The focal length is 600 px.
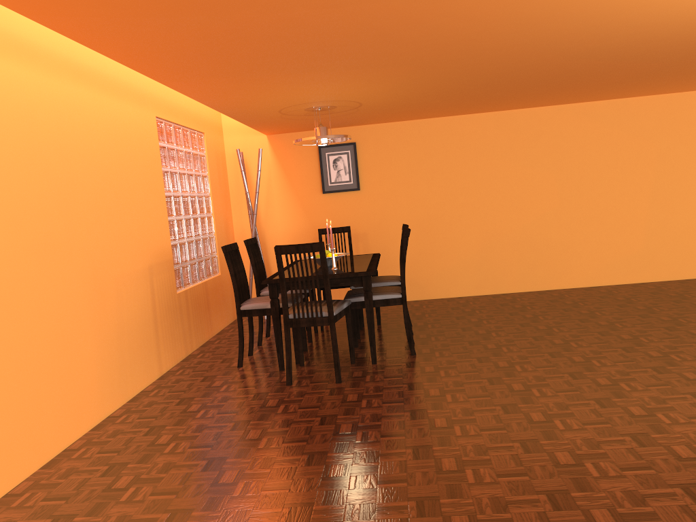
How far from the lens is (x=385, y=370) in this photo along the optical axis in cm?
354

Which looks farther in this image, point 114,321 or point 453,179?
point 453,179

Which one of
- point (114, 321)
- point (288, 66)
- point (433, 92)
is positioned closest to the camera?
point (288, 66)

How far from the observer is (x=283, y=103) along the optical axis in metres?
4.14

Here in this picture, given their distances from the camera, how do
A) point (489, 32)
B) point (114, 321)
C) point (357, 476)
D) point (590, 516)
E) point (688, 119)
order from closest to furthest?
point (590, 516) < point (357, 476) < point (489, 32) < point (114, 321) < point (688, 119)

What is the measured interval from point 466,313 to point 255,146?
2564 millimetres

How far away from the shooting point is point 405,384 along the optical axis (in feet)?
10.7

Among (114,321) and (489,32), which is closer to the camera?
(489,32)

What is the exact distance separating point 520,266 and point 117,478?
169 inches

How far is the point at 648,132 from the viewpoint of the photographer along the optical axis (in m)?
5.52

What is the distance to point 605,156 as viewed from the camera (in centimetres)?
557

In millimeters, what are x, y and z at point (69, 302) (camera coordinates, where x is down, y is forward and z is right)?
(201, 2900, -1339)

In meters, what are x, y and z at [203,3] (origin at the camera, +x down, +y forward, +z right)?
(-0.87, 2.05, -0.49)

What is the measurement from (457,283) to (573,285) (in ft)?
3.58

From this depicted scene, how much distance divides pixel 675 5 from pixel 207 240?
3.75 metres

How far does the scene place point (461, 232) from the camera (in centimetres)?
575

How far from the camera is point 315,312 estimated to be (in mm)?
3393

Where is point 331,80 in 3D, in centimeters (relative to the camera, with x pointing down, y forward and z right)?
(-105, 351, -10)

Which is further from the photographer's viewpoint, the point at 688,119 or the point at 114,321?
the point at 688,119

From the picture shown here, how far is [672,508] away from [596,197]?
4.25 meters

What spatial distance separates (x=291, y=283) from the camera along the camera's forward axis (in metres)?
3.38

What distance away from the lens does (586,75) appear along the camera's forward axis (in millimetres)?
4117

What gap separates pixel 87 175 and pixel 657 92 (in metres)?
4.77
